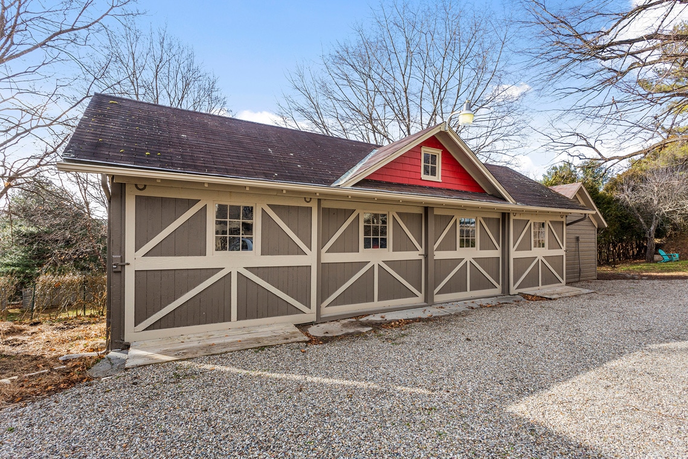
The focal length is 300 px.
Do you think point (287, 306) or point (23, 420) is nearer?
point (23, 420)

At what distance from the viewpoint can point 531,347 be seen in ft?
15.5

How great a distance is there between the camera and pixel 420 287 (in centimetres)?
720

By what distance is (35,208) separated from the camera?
20.4 ft

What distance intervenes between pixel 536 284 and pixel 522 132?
33.9 ft

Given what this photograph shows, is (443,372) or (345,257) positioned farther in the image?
(345,257)

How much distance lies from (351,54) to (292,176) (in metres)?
14.3

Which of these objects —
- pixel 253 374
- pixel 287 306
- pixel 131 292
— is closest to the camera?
pixel 253 374

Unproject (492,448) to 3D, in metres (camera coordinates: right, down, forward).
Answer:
(1.19, 1.76, 2.42)

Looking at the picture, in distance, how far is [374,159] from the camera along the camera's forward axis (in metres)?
7.13

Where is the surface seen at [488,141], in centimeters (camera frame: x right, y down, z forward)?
(795, -482, 1655)

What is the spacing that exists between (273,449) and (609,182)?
2491 cm

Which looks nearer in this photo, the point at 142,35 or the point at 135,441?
the point at 135,441

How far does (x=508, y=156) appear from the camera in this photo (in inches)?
656

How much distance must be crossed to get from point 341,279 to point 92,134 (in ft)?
16.2

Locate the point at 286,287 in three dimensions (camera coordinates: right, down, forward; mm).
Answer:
(-1062, 1079, 5582)

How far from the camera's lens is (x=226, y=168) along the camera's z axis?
5.21 metres

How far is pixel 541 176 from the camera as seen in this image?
2691 centimetres

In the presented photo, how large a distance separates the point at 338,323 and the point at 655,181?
20.0 meters

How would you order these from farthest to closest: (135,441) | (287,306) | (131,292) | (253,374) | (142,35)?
1. (142,35)
2. (287,306)
3. (131,292)
4. (253,374)
5. (135,441)

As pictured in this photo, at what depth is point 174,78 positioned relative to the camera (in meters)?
15.1

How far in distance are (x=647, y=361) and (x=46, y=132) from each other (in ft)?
36.2

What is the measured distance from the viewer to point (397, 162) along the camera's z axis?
732 cm
